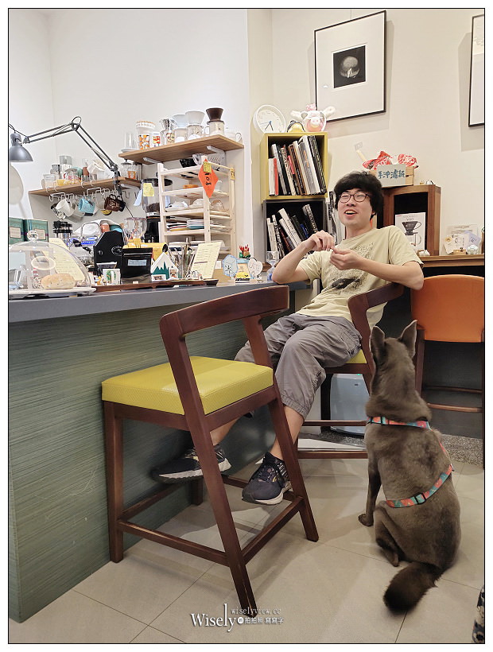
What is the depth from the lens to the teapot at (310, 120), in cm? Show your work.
Opposite edges: (291, 111), (334, 113)
Actual span across the line of sight ≈ 24.6 cm
Span in the image = √((334 - 291)² + (113 - 111)²) = 43 px
Focal length ≈ 490 px
Distance = focal length · actual span / span in the image = 490 · 24.6 / 43 = 280.3 cm
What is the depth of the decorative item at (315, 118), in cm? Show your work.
Opposite edges: (290, 113), (332, 115)
Actual span across the line of sight ≈ 24.2 cm
Span in the image = √((332 - 290)² + (115 - 113)²) = 42 px
Distance = focal length · actual span / span in the image = 490 · 24.2 / 42 = 282.3 cm
